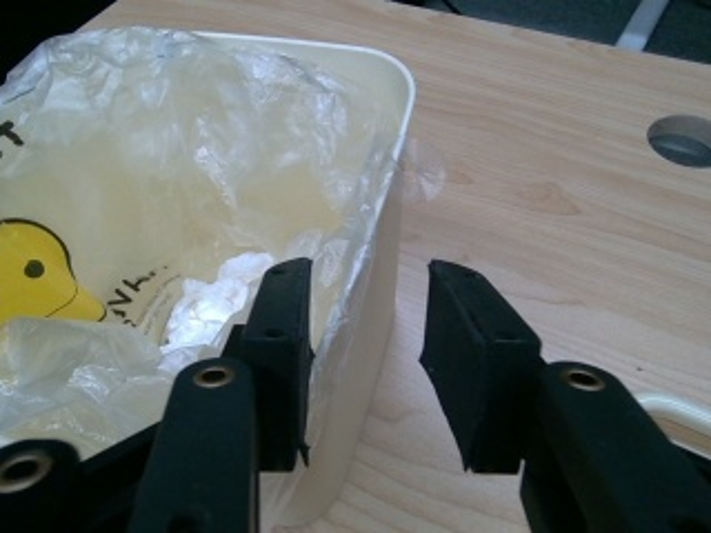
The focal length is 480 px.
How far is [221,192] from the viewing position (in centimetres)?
20.1

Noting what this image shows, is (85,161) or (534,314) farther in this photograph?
(534,314)

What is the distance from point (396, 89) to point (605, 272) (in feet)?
0.599

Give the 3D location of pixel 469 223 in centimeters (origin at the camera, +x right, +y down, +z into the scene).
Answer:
(7.0, -2.7, 30.4)

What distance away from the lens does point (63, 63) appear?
0.174 m

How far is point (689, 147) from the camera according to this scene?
0.330 m

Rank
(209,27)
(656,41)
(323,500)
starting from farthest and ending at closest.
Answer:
(656,41) → (209,27) → (323,500)

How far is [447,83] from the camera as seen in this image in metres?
0.378

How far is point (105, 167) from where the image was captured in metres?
0.198

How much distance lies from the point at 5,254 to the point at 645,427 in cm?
20.4

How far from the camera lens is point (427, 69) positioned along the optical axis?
0.389 m

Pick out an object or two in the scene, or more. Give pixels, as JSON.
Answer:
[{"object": "bin wall", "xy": [381, 223]}]

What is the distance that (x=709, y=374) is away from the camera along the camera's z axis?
244mm

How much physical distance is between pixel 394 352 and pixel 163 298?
0.413ft

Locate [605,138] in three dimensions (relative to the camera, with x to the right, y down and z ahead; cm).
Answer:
(16.8, -8.6, 33.4)

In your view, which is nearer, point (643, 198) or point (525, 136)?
point (643, 198)

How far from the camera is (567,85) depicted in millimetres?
366

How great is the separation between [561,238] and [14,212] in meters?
0.278
